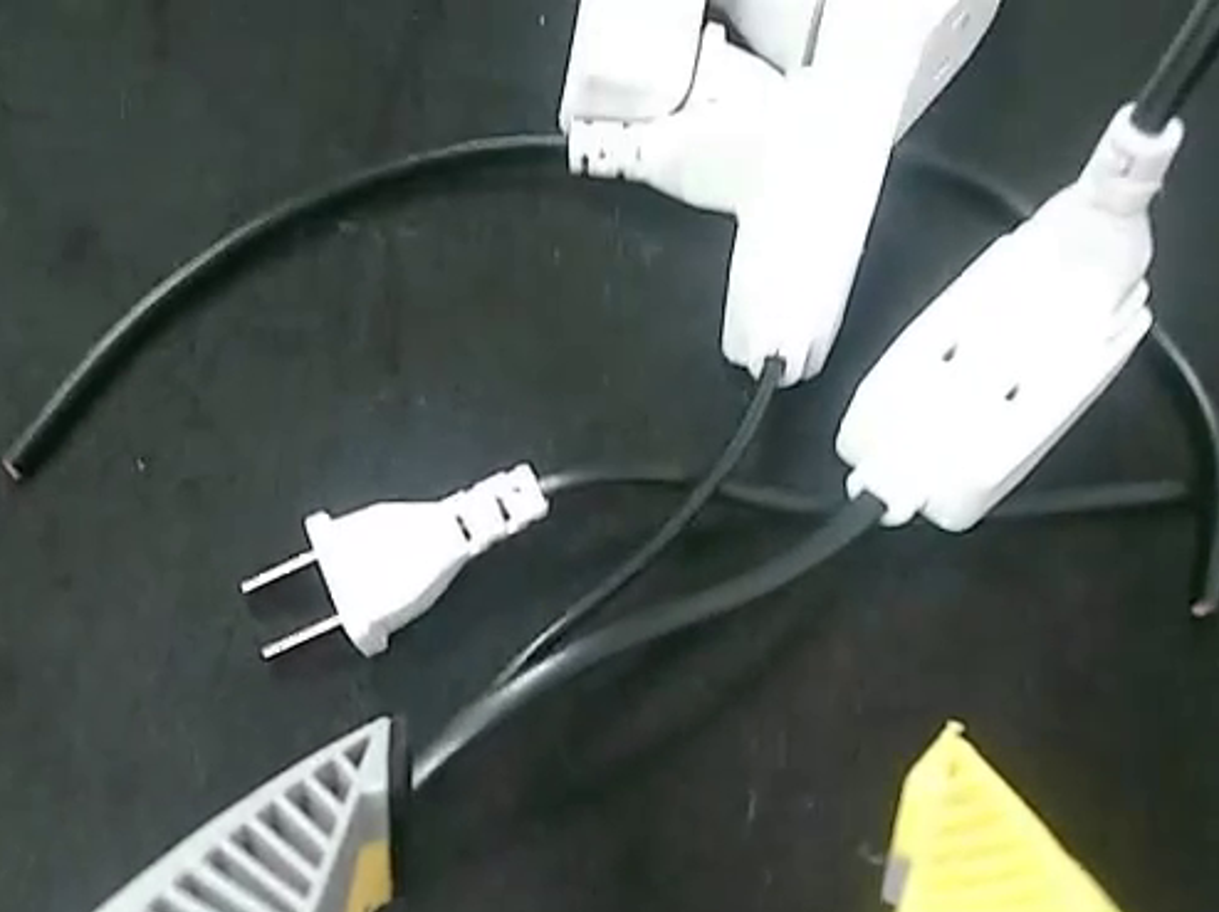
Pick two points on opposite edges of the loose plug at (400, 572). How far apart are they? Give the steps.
True size ≈ 2.0 cm
Endpoints: (384, 503), (412, 621)
Size in the image = √((412 − 384)² + (621 − 503)²) = 121 px
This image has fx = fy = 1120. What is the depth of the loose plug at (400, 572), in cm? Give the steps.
Distance = focal length × true size ÷ size in the image = 1120 × 2.0 ÷ 121 = 18.5 cm
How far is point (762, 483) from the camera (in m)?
0.200
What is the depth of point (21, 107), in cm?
23.3
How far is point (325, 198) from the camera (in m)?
0.222
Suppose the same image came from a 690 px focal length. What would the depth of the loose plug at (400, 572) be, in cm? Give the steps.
Distance = focal length × true size ÷ size in the image = 690 × 2.0 ÷ 121 = 11.4 cm
